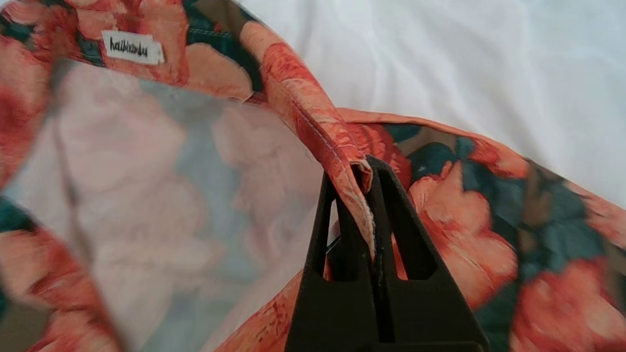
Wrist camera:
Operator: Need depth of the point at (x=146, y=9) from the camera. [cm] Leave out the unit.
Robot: 20.0
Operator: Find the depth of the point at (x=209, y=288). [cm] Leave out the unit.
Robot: 20.7
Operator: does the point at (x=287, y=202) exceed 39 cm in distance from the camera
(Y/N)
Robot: N
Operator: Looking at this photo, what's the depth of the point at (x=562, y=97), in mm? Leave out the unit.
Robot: 250
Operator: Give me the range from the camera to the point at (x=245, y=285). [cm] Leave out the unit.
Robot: 20.5
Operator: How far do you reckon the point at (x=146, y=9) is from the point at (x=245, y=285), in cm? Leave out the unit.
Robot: 15.8
